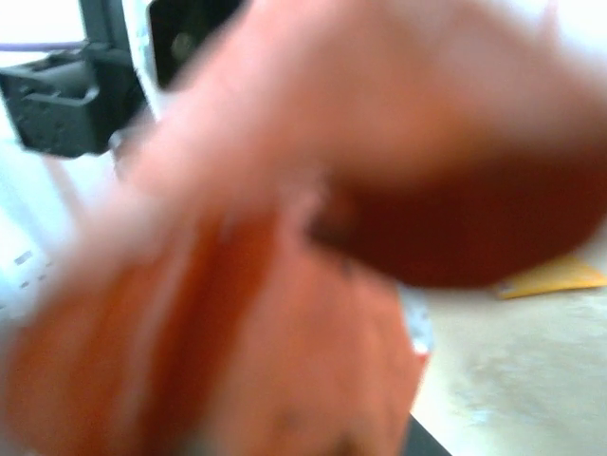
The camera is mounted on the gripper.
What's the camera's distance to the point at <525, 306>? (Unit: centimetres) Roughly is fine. 51 cm
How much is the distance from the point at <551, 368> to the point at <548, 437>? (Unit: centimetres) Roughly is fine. 9 cm
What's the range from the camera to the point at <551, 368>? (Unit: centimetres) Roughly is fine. 43 cm
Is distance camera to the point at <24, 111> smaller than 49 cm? Yes
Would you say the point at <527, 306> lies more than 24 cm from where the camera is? Yes
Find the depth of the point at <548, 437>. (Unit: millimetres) 368 mm
